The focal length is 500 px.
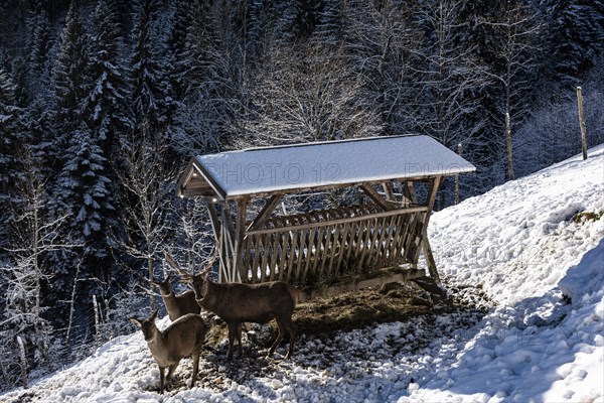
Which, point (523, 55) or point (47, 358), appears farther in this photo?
point (523, 55)

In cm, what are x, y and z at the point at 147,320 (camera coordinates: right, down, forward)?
(-204, 157, 663)

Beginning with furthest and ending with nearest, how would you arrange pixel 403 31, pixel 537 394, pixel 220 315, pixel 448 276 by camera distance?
pixel 403 31, pixel 448 276, pixel 220 315, pixel 537 394

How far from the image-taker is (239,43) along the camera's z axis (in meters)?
33.3

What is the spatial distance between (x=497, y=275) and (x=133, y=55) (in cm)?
3136

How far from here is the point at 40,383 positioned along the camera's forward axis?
34.0ft

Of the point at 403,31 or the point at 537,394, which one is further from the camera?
the point at 403,31

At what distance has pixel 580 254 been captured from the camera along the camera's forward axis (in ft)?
27.0

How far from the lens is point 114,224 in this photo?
25875 mm

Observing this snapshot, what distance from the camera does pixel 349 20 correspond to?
3094 cm

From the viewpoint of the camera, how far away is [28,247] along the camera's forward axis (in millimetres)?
20578

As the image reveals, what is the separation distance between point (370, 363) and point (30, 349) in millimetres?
18396

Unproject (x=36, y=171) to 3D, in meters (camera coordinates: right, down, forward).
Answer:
(-12.49, -1.40, 23.66)

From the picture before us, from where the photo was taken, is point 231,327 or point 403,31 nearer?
point 231,327

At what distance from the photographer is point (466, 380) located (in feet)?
20.0

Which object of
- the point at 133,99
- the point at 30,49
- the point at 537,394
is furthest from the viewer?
the point at 30,49

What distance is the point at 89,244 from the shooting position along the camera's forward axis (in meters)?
25.3

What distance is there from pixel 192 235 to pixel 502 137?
71.8 ft

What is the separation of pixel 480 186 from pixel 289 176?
82.8 feet

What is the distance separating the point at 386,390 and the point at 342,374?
28.4 inches

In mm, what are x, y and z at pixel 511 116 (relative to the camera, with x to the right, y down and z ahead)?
(14100, -5714, 33750)

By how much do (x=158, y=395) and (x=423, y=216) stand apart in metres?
5.78

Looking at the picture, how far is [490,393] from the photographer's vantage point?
5453 millimetres
